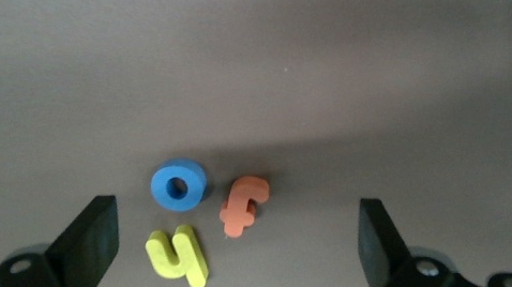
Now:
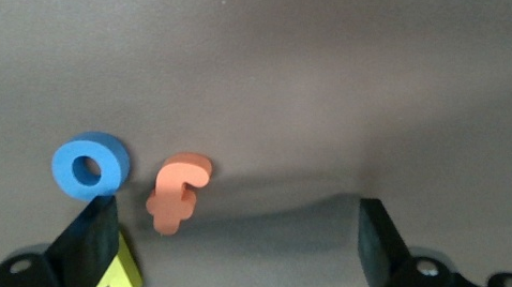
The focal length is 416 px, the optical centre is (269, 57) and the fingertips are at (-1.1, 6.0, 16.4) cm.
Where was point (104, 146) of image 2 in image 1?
[188, 169]
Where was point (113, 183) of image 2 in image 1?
[196, 197]
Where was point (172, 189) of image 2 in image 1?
[240, 203]
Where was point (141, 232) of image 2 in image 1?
[211, 234]
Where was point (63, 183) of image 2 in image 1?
[159, 199]
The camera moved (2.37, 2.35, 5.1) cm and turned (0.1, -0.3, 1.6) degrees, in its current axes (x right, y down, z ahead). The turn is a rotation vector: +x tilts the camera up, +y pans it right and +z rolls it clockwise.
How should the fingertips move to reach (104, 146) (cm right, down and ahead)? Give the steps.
Match in image 1: (188, 169)
Lens distortion: small
Corrected for the turn = (188, 169) rotated by (-0.1, 0.3, -1.6) degrees = (193, 172)
Parallax in x = 193 - 104 = 89 px
Pixels from centre = 193 - 269 = -76 px
Depth = (focal length * move right - pixels from centre * move ahead) / parallax = (416 * 2.37 - (-76) * 5.1) / 89 = (985.92 - (-387.6)) / 89 = 1373.52 / 89 = 15.4 cm
Right of the camera = (x - centre x) * depth / focal length = (104 - 269) * 15.4 / 416 = -6.1 cm
Down from the camera = (y - centre y) * depth / focal length = (146 - 57) * 15.4 / 416 = 3.3 cm
From the fingertips = (right, down, depth) - fingertips = (-6.1, 3.3, 15.4) - (-1.1, 6.0, 16.4) = (-5.0, -2.7, -1.0) cm
Would the fingertips close on that exact spot? no
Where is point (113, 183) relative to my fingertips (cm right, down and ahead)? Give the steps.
Match in image 1: (196, 197)
Lens distortion: small
Corrected for the turn = (196, 197) rotated by (-0.1, 0.3, -1.6) degrees = (202, 200)
Parallax in x = 202 - 113 = 89 px
Pixels from centre = 202 - 269 = -67 px
Depth = (focal length * move right - pixels from centre * move ahead) / parallax = (416 * 2.37 - (-67) * 5.1) / 89 = (985.92 - (-341.7)) / 89 = 1327.62 / 89 = 14.9 cm
Right of the camera = (x - centre x) * depth / focal length = (113 - 269) * 14.9 / 416 = -5.6 cm
Down from the camera = (y - centre y) * depth / focal length = (183 - 57) * 14.9 / 416 = 4.5 cm
From the fingertips = (right, down, depth) - fingertips = (-5.6, 4.5, 14.9) - (-1.1, 6.0, 16.4) = (-4.5, -1.5, -1.5) cm
Would the fingertips close on that exact spot? maybe
